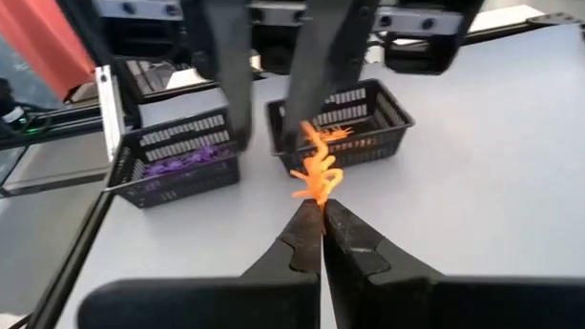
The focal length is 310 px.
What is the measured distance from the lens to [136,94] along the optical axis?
19.26 inches

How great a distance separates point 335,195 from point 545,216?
19.2cm

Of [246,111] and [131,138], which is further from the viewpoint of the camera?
[131,138]

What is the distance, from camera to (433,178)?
33.4cm

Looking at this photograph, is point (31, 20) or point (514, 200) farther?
point (31, 20)

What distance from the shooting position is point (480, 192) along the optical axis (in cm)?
31.1

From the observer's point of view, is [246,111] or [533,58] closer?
[246,111]

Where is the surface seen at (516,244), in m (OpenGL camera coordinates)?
(0.193, -0.069, -0.267)

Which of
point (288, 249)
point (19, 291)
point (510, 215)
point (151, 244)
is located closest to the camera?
point (288, 249)

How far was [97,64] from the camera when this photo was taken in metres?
0.449

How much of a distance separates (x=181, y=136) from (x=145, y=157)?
58 millimetres

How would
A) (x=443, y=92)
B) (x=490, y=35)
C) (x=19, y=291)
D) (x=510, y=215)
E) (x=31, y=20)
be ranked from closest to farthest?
(x=510, y=215) < (x=443, y=92) < (x=490, y=35) < (x=19, y=291) < (x=31, y=20)

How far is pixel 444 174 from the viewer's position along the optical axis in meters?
0.335

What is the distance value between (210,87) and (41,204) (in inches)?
65.61

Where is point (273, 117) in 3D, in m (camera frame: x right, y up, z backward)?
(-0.025, 0.061, -0.404)

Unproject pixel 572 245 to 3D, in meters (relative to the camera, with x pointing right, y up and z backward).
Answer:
(0.233, -0.068, -0.259)

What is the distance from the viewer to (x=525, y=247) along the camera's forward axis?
264mm

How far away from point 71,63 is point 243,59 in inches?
119.07

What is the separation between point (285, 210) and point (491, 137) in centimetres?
25.6

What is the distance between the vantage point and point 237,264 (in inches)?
11.59

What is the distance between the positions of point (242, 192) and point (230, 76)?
0.257 meters

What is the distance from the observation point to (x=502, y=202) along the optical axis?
0.299m

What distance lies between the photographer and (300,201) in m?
0.334
